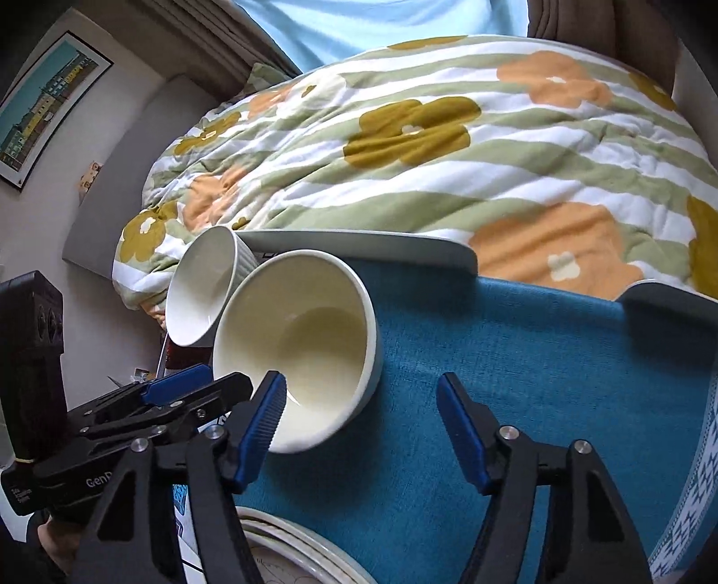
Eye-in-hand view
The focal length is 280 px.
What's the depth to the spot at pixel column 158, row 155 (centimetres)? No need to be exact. 87 cm.
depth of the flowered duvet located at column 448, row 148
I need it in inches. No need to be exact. 16 in.
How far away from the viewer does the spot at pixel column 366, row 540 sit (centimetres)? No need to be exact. 14 cm.
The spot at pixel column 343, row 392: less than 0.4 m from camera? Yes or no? Yes.
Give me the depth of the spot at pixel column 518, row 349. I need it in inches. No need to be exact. 6 in.
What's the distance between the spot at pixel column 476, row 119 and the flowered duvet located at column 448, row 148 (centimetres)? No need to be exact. 11 cm.
